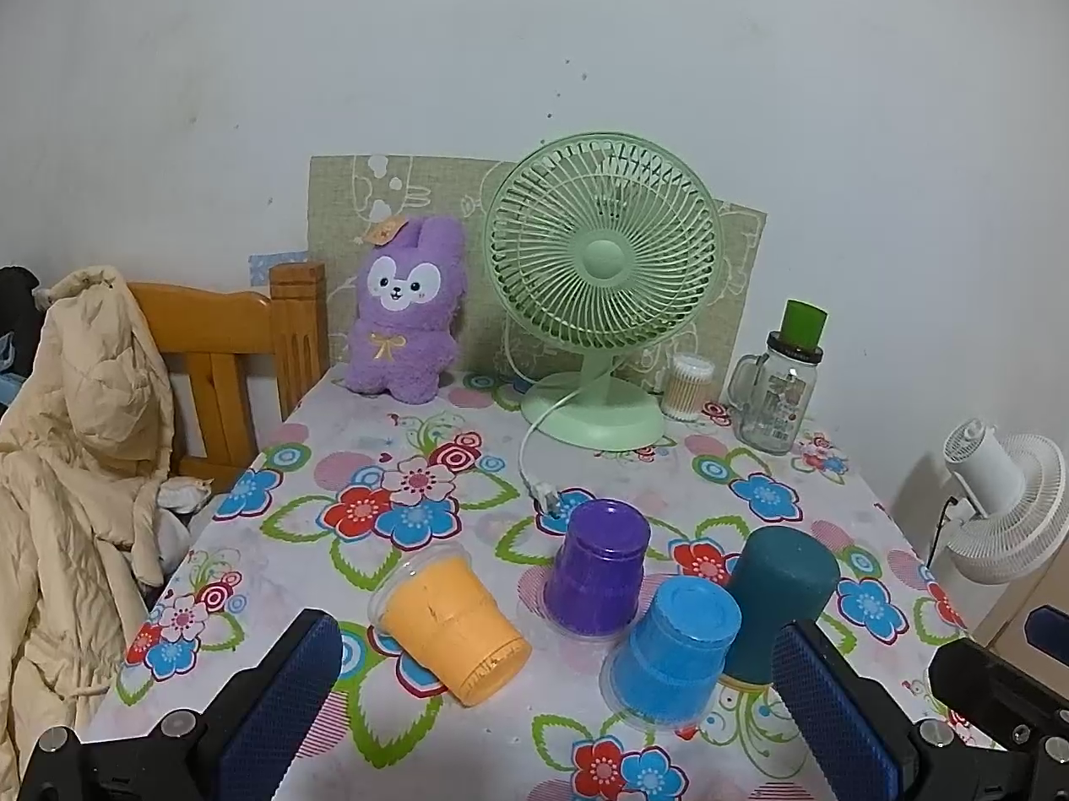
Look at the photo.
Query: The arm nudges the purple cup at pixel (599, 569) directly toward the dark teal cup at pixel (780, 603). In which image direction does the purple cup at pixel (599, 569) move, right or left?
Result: right
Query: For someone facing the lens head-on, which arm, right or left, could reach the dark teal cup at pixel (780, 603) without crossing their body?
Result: left
